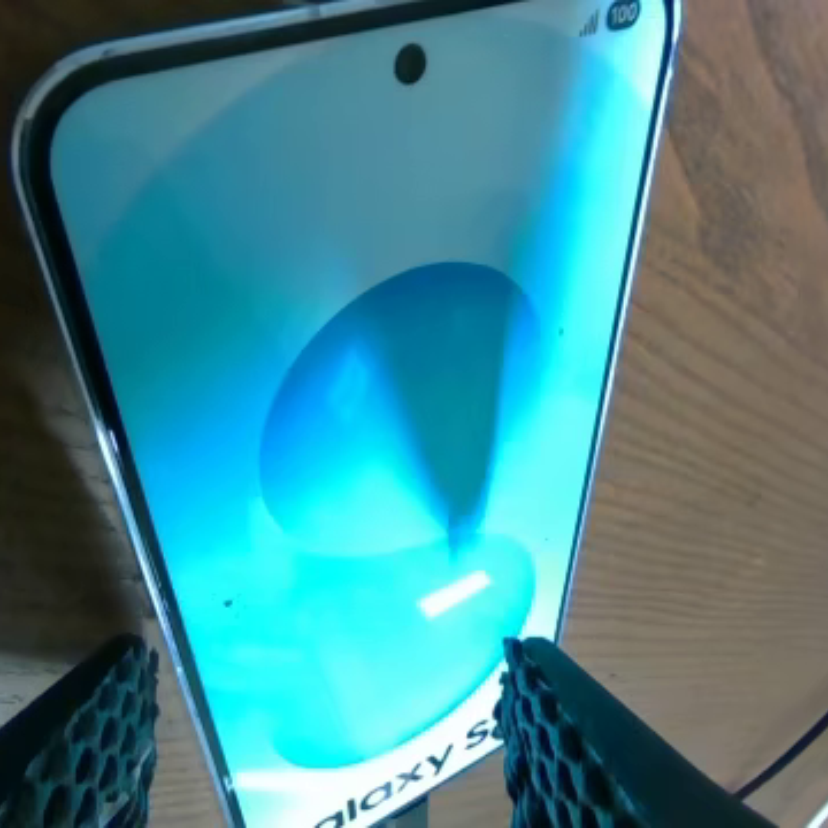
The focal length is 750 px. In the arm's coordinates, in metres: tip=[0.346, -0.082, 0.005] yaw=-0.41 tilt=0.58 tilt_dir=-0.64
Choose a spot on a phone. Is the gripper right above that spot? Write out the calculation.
Phone: at (332, 182)
Spot straight below the gripper: (287, 638)
Gap right in the image ~ 0.005 m
Gap up in the image ~ 0.061 m
Image right, in the arm's axes = (cos(yaw), sin(yaw)) = (cos(-0.41), sin(-0.41)) = (0.917, -0.399)
Image up, in the arm's axes = (-sin(yaw), cos(yaw)) = (0.399, 0.917)
Move = gap right * image right + gap up * image up = 0.005 * (0.917, -0.399) + 0.061 * (0.399, 0.917) = (0.029, 0.054) m
Goal = tip + move = (0.346, -0.082) + (0.029, 0.054) = (0.375, -0.028) m
Length of the move = sqrt(0.029**2 + 0.054**2) = 0.061 m
Lined up (within 0.02 m)? 0.061 >= 0.02, so no
